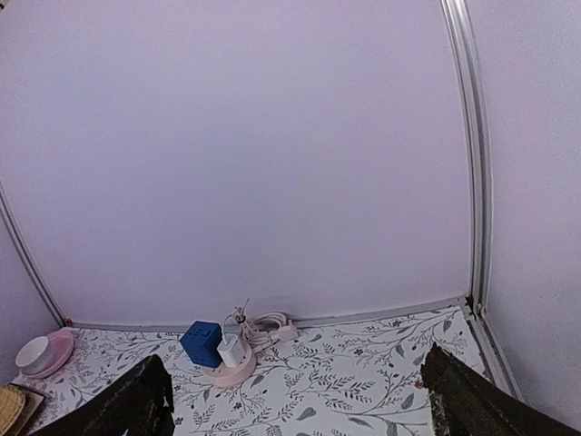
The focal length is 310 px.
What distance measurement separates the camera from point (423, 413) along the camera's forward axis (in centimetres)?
33.9

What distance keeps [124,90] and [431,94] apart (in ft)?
1.748

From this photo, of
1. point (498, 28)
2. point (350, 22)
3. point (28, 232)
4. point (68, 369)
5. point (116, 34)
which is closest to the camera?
point (498, 28)

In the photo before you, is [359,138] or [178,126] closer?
[359,138]

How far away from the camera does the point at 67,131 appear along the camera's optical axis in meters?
0.535

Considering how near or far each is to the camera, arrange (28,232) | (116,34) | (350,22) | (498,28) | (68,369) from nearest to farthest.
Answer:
(498,28)
(350,22)
(116,34)
(68,369)
(28,232)

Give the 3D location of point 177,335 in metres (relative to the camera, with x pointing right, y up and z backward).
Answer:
(-0.262, -0.275, -0.642)

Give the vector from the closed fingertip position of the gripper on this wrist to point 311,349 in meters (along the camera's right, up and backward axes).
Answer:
(0.035, -0.187, -0.428)

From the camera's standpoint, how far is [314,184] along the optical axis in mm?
507

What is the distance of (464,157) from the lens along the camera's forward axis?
45.0cm

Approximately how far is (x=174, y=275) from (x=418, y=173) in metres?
0.523

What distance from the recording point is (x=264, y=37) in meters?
0.425

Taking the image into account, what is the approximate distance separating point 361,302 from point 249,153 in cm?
35.2

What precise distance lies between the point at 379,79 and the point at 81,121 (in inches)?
22.78

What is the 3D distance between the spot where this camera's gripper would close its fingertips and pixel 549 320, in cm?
37.5

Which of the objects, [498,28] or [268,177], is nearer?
[498,28]

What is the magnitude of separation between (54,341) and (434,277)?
38.83 inches

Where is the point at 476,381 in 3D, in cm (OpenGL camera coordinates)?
(5.0, -4.5, -6.6)

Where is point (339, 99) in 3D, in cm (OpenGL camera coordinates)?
(7.2, 17.8, -44.9)

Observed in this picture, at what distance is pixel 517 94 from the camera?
0.288 m

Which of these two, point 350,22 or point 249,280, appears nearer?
point 350,22

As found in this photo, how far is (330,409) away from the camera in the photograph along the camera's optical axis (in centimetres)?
39.2

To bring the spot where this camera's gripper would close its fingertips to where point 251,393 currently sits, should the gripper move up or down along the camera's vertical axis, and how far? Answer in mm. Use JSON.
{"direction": "down", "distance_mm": 243}

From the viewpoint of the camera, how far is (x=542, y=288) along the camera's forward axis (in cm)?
29.7

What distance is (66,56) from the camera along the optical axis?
0.469 m

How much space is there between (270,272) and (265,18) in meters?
0.447

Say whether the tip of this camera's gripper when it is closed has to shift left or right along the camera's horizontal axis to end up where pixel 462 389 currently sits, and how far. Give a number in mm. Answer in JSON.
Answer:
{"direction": "right", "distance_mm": 46}
